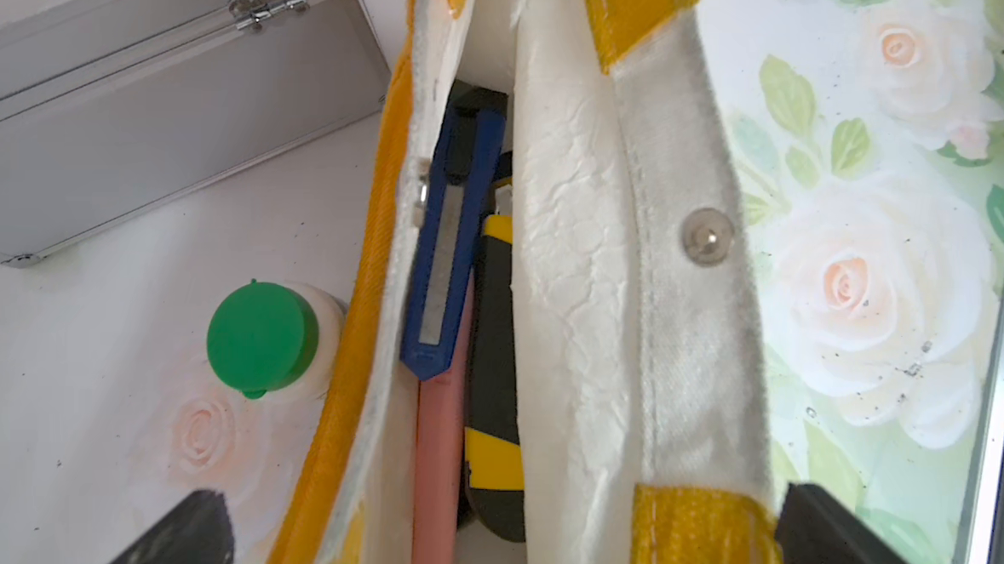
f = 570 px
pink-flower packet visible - false
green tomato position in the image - no green tomato visible
green cap pixel - (265,339)
